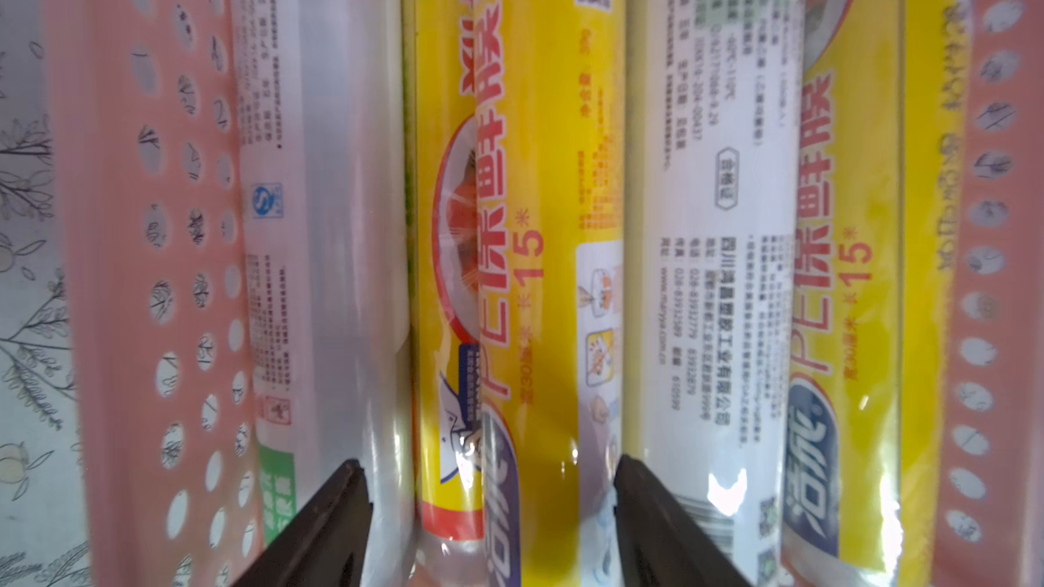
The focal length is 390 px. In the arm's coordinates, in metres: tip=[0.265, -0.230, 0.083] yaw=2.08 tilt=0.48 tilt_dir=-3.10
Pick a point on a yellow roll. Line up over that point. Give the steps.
Yellow roll: at (514, 251)
Spot straight below the gripper: (495, 462)
Offset right in the picture ≈ 0.004 m
Offset up in the picture ≈ 0.050 m
Picture right, in the arm's axes = (cos(yaw), sin(yaw)) = (cos(2.08), sin(2.08)) = (-0.487, 0.873)
Picture up, in the arm's axes = (-sin(yaw), cos(yaw)) = (-0.873, -0.487)
Move = offset right · picture right + offset up · picture up = 0.004 · (-0.487, 0.873) + 0.050 · (-0.873, -0.487) = (-0.046, -0.021) m
Target = tip + move = (0.265, -0.230) + (-0.046, -0.021) = (0.219, -0.251) m
Length of the move = √((-0.046)² + (-0.021)²) = 0.051 m
Lined up to begin with (within 0.02 m)? 0.051 ≥ 0.02, so no
